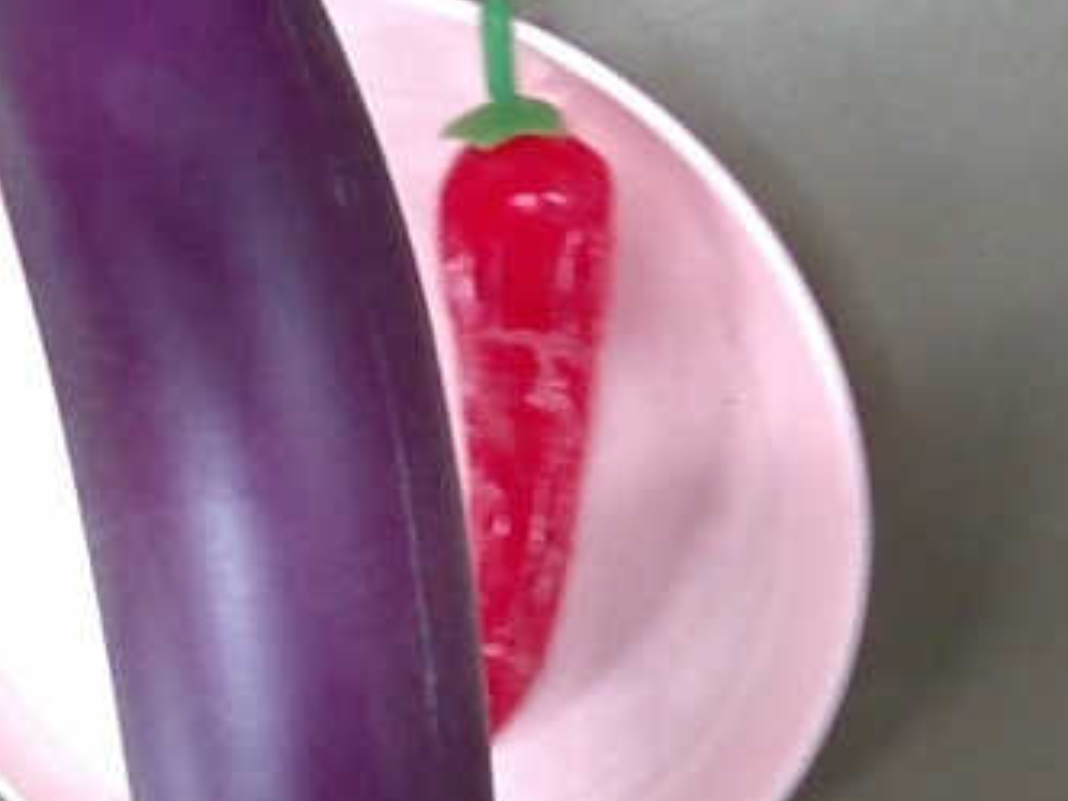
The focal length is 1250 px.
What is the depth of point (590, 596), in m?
0.25
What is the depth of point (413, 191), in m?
0.23
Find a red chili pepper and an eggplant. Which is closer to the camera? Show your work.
Red chili pepper: pixel (529, 191), depth ≈ 20.4 cm
Eggplant: pixel (207, 230), depth ≈ 9.9 cm
Comparison: 9.9 < 20.4
Closer to the camera: eggplant
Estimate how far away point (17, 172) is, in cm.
10.4
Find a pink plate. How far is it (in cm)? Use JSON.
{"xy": [673, 722], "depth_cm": 24.9}
